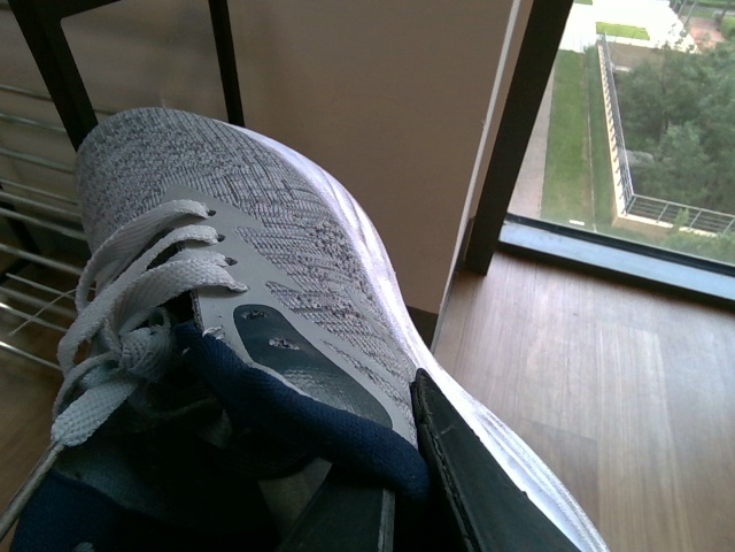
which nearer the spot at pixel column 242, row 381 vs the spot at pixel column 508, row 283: the spot at pixel column 242, row 381
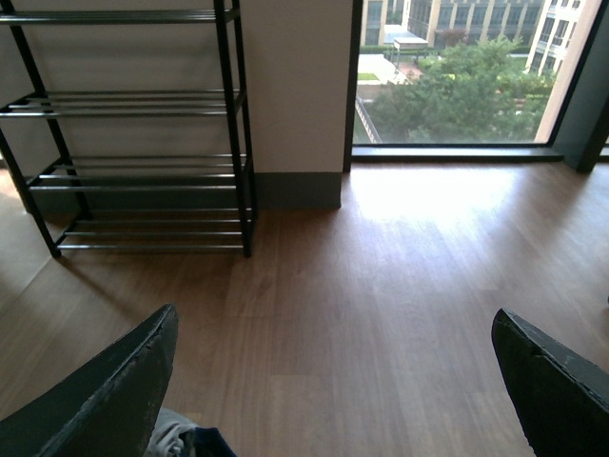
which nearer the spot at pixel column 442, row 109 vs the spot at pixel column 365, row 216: the spot at pixel column 365, row 216
